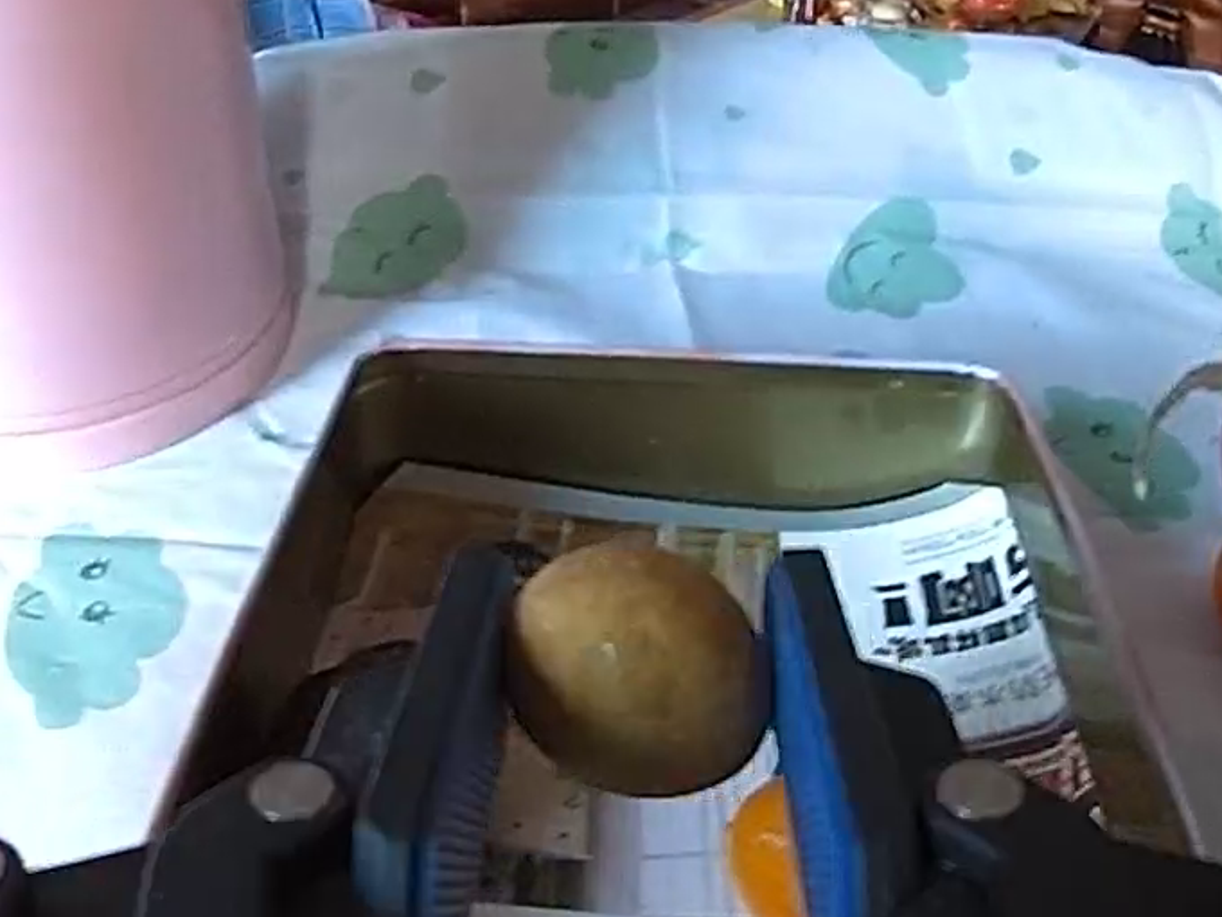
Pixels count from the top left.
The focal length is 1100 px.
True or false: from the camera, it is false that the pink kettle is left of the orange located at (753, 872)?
false
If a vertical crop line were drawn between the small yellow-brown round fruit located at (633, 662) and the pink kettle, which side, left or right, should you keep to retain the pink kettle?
left
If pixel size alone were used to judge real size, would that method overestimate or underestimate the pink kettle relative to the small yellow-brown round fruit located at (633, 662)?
underestimate
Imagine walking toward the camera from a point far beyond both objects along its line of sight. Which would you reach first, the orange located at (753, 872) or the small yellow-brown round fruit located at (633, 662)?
the orange
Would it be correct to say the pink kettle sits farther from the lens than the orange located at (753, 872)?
yes
